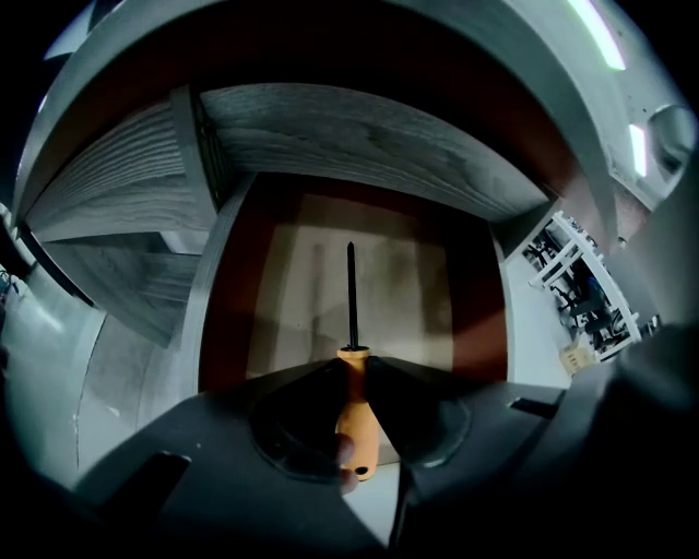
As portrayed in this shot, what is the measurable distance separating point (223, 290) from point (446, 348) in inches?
6.69

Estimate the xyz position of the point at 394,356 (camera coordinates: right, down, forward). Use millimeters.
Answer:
(34, 62, 121)

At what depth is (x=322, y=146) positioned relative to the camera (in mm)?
66

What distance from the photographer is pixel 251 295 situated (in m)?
0.104

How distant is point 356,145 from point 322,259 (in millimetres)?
87

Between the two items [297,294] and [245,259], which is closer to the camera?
[245,259]

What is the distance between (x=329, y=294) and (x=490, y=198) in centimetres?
13.6

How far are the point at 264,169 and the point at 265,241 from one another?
5.5cm

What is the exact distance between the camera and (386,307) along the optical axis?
133 millimetres

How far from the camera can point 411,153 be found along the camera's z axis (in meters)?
0.066

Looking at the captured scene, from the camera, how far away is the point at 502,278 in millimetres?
96

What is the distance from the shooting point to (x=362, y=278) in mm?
136

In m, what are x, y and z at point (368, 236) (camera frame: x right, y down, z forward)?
(0.015, -0.039, 0.150)

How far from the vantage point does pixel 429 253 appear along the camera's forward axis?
159 mm

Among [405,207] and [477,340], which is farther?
[405,207]

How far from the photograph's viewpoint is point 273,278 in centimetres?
12.1

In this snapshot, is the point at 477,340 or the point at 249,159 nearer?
the point at 249,159

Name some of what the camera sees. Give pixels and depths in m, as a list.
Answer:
- open drawer [421,289]: 0.144 m
- screwdriver [357,420]: 0.098 m
